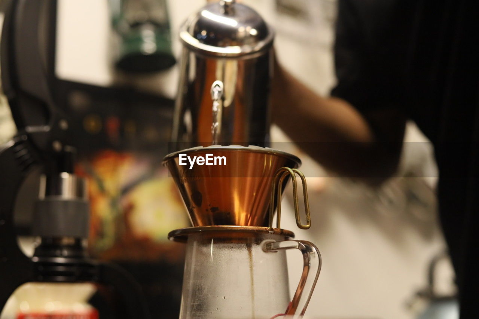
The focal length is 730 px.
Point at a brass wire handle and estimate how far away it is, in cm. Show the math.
Position in the image: (279, 192)
Endpoints: (285, 166), (298, 227)
Size in the image = sqrt((298 - 285)^2 + (227 - 166)^2) = 62 px
Real size ≈ 5.2 cm
Depth = focal length * real size / size in the image = 730 * 5.2 / 62 = 61.2 cm
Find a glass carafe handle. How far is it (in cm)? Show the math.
Position in the image: (305, 276)
Endpoints: (297, 240), (303, 315)
Size in the image = sqrt((303 - 297)^2 + (315 - 240)^2) = 75 px
Real size ≈ 6.1 cm
Depth = focal length * real size / size in the image = 730 * 6.1 / 75 = 59.4 cm
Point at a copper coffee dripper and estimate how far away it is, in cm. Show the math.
Position in the image: (236, 185)
Endpoints: (174, 181), (305, 189)
Size in the image = sqrt((305 - 174)^2 + (189 - 181)^2) = 131 px
Real size ≈ 11.1 cm
Depth = focal length * real size / size in the image = 730 * 11.1 / 131 = 61.9 cm
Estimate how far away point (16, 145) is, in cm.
79.3
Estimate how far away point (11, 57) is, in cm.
80.6
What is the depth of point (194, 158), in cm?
61.4
